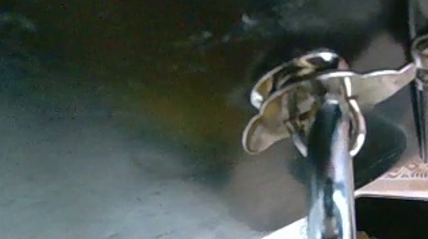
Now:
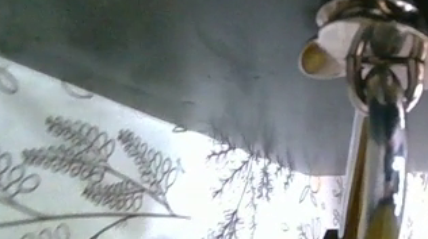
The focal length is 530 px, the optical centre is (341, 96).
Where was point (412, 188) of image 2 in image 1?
out of view
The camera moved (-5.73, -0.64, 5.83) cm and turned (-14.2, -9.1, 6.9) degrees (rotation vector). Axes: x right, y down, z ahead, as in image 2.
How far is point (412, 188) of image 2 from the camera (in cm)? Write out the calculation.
In image 1: out of view, so can't triangulate
Depth by eye ≈ 33.4 cm
